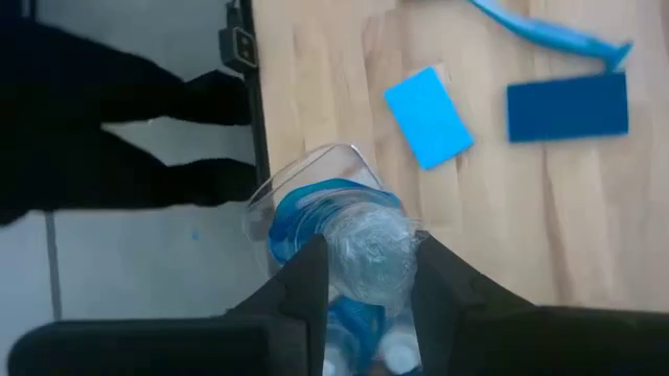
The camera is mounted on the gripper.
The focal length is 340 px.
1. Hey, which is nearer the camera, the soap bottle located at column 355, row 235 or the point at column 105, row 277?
The soap bottle located at column 355, row 235.
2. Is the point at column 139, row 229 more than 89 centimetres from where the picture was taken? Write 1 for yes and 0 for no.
1
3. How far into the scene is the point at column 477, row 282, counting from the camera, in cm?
7.2 centimetres.
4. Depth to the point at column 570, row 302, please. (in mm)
356 millimetres.
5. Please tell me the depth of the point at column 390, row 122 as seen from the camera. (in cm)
41.6 centimetres.
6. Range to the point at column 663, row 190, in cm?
32.9 centimetres.
